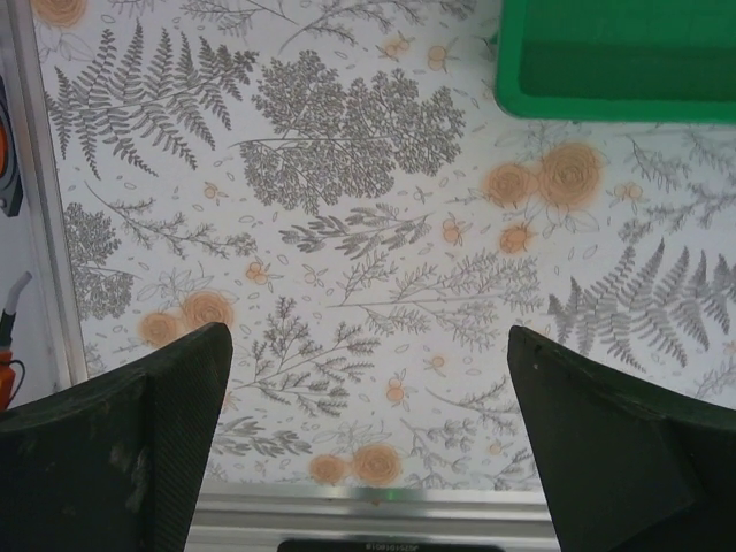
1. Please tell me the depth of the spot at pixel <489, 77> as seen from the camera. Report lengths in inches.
11.7 inches.
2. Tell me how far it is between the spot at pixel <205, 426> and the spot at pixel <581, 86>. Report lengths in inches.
12.0 inches.
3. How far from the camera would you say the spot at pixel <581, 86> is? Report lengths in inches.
11.6 inches.
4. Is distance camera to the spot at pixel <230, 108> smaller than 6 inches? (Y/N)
N.
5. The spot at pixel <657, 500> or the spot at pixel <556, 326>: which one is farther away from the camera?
The spot at pixel <556, 326>.
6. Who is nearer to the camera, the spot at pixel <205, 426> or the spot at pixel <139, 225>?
The spot at pixel <205, 426>.
